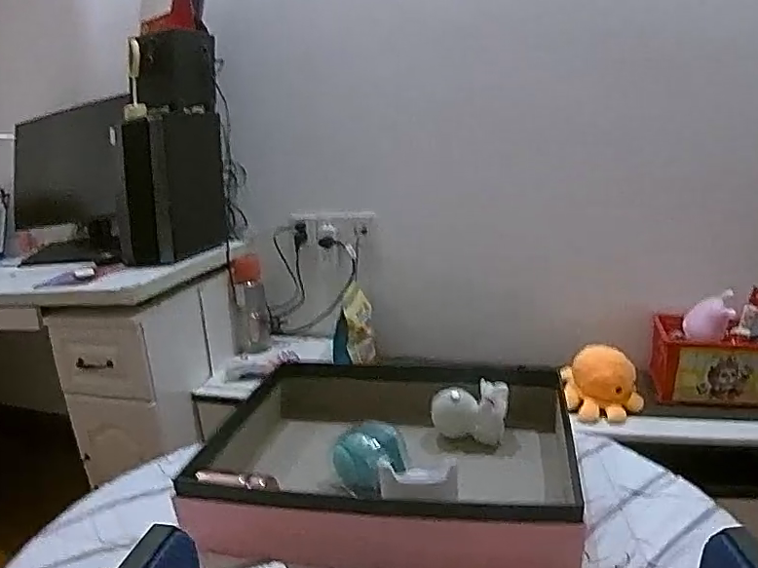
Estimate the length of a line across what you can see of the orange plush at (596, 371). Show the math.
True size ≈ 17.7 cm
Opposite edges: (590, 344), (609, 423)
Size in pixels = √((609 - 590)² + (423 - 344)²) = 81 px
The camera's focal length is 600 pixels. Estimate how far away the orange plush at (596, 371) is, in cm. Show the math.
Depth = focal length · true size / size in pixels = 600 · 17.7 / 81 = 131.1 cm
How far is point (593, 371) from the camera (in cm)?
125.9
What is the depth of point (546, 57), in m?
1.315
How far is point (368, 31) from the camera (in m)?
1.359
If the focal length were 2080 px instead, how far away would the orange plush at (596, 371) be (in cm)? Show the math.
Depth = focal length · true size / size in pixels = 2080 · 17.7 / 81 = 454.5 cm
